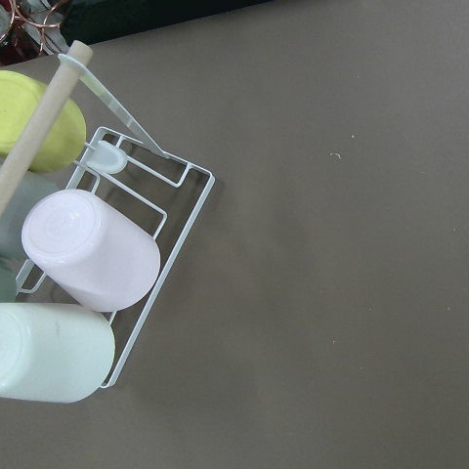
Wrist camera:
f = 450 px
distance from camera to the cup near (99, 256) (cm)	29.7
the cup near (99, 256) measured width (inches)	2.5
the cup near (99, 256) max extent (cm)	10.0
